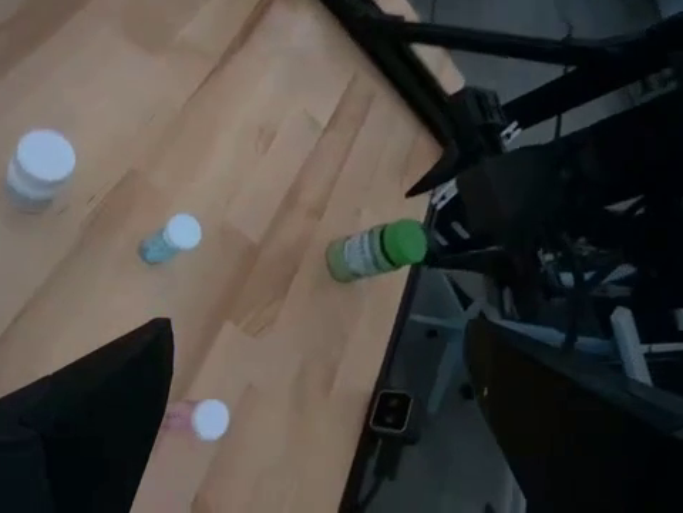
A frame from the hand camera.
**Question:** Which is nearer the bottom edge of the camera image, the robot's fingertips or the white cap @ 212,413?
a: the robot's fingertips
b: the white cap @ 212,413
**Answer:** b

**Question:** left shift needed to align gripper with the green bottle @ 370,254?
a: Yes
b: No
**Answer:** b

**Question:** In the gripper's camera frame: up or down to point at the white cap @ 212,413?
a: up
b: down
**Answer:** b

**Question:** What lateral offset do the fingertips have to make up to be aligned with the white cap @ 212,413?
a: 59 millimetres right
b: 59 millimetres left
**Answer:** b

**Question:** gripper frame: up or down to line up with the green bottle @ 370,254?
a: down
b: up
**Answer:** a

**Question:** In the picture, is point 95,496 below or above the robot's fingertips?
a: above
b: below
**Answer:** b

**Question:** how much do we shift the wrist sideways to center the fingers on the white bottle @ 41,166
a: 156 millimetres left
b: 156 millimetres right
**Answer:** a

